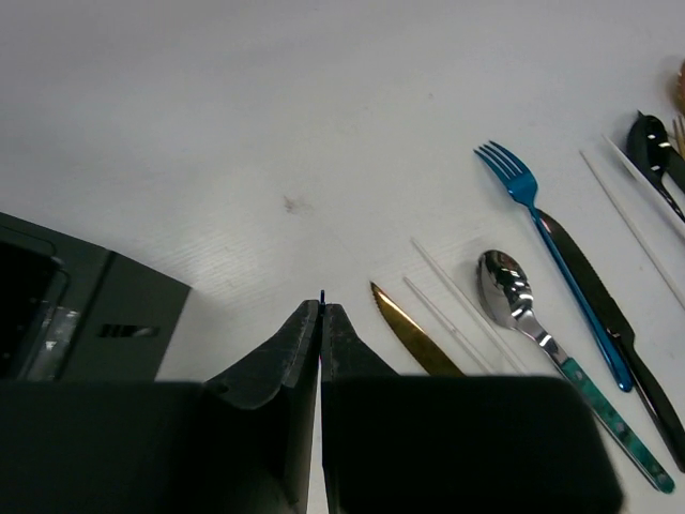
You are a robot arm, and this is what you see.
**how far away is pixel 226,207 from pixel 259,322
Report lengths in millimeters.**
85

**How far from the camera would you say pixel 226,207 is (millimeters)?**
297

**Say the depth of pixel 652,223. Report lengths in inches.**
13

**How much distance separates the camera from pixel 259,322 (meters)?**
0.29

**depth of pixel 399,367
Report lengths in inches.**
11

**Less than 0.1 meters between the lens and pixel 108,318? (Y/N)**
N.

